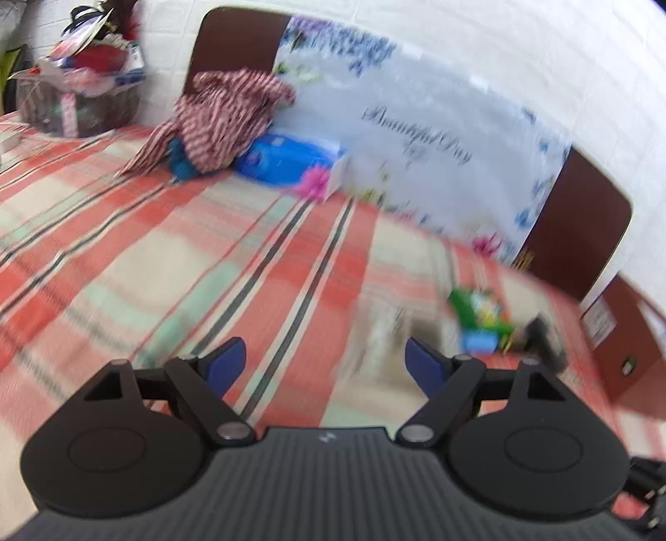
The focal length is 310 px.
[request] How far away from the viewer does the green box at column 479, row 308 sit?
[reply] The distance between the lens and the green box at column 479, row 308 is 11.0 inches.
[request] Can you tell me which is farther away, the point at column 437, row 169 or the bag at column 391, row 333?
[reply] For the point at column 437, row 169 versus the bag at column 391, row 333, the deeper object is the point at column 437, row 169.
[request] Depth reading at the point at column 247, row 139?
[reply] By my estimate, the point at column 247, row 139 is 14.0 inches from the camera.
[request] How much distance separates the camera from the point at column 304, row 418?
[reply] Relative to the camera, the point at column 304, row 418 sits at a depth of 6.4 inches.
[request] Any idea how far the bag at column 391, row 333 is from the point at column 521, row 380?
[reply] The estimated distance from the point at column 521, row 380 to the bag at column 391, row 333 is 6.6 inches.
